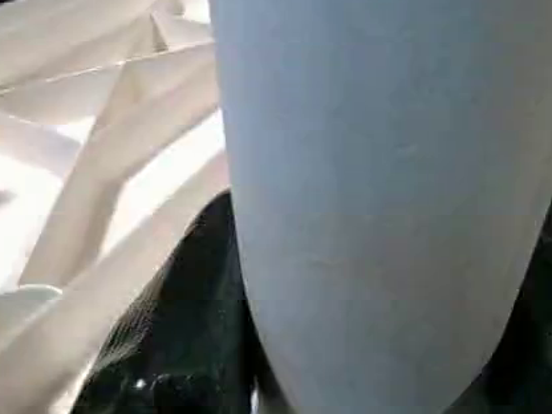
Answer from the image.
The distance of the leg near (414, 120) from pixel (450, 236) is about 1.5 centimetres.
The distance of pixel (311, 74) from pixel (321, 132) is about 0.6 centimetres.
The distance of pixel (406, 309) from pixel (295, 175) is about 2.1 centimetres.
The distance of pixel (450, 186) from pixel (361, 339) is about 2.3 centimetres.
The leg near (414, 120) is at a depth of 4.6 centimetres.
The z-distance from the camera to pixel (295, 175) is 5.4 centimetres.
